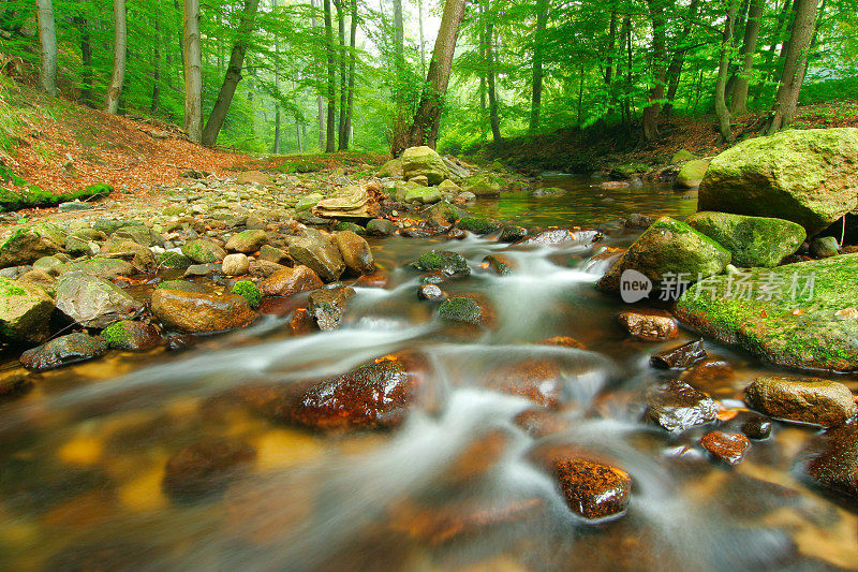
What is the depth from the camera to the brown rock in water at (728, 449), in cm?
228.1
